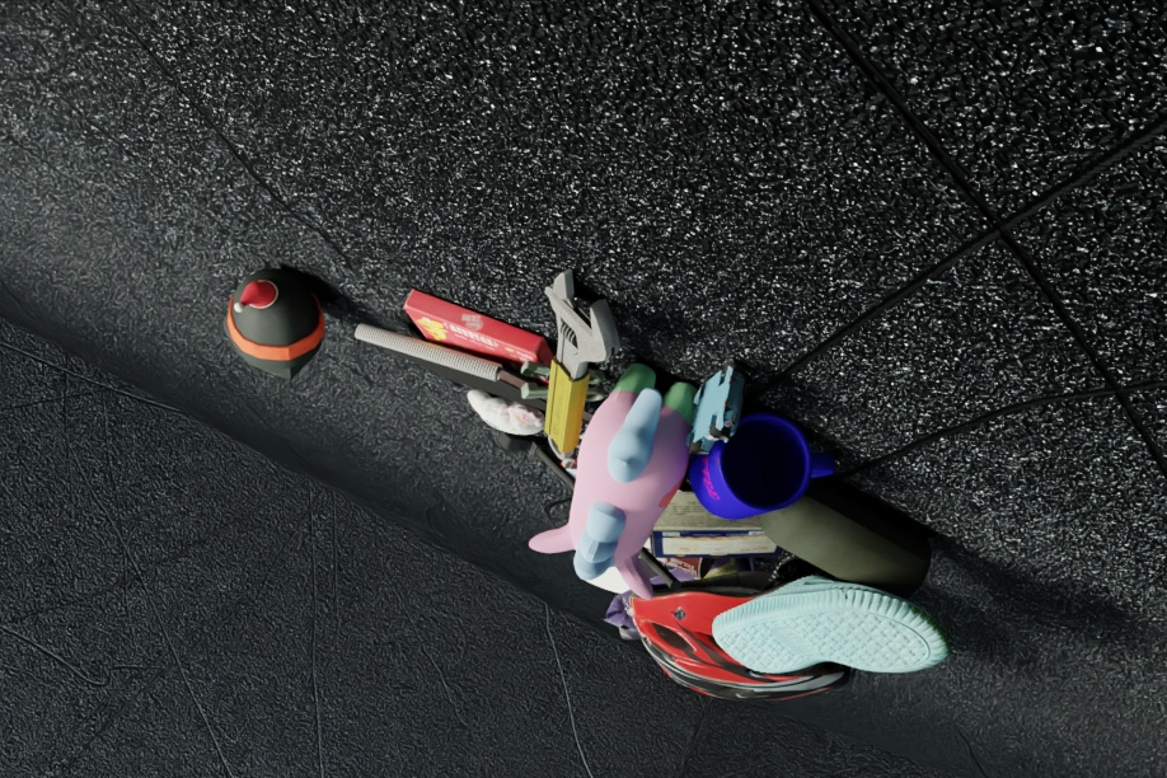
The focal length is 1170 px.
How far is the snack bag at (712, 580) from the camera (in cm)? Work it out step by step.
Opposite edges: (604, 616), (752, 561)
Real span ≈ 20.1 cm
Span in the image = √((752 − 604)² + (616 − 561)²) = 158 px
Depth = focal length × real span ÷ span in the image = 1170 × 20.1 ÷ 158 = 148.8 cm
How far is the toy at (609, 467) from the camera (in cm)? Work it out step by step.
Opposite edges: (680, 381), (595, 585)
Real span ≈ 18.8 cm
Span in the image = √((680 − 595)² + (585 − 381)²) = 221 px
Depth = focal length × real span ÷ span in the image = 1170 × 18.8 ÷ 221 = 99.5 cm
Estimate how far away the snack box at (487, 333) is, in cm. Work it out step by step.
Opposite edges: (403, 307), (550, 361)
Real span ≈ 14.2 cm
Span in the image = √((550 − 403)² + (361 − 307)²) = 157 px
Depth = focal length × real span ÷ span in the image = 1170 × 14.2 ÷ 157 = 105.8 cm
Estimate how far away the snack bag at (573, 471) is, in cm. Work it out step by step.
Opposite edges: (561, 475), (685, 475)
Real span ≈ 14.1 cm
Span in the image = 685 − 561 = 124 px
Depth = focal length × real span ÷ span in the image = 1170 × 14.1 ÷ 124 = 133.0 cm
